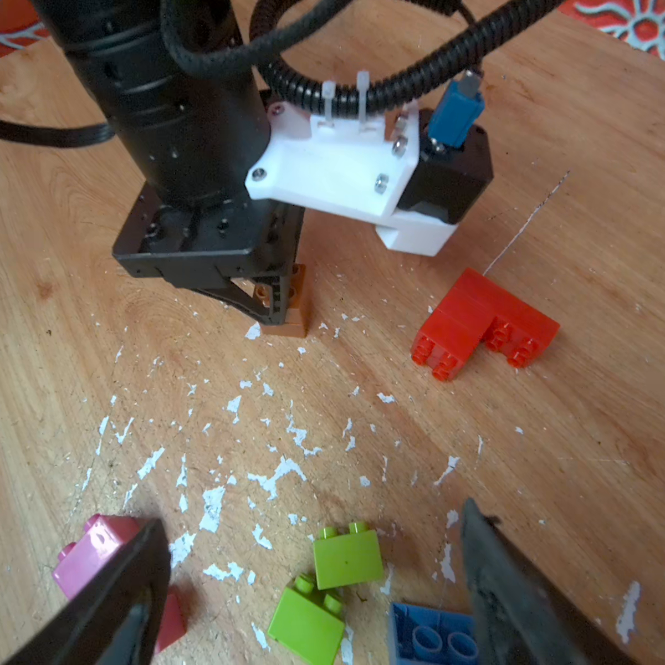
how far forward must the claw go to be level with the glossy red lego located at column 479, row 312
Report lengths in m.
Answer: Approx. 0.149 m
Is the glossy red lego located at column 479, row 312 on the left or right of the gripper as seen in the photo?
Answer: Right
